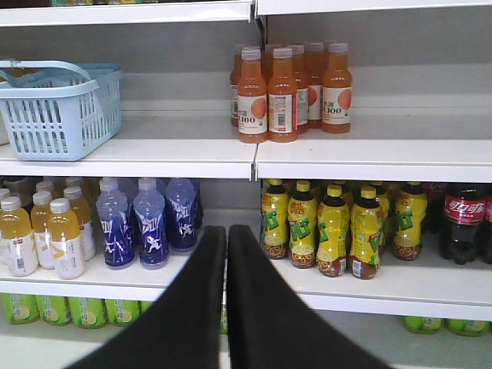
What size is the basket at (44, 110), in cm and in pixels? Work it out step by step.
Actual size ≈ 25.9 cm
Edge pixels: (1, 110), (120, 110)
Apparent size = 120 − 1 = 119 px
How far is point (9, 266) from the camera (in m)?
0.98
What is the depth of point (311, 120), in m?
0.99
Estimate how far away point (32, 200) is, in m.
1.05
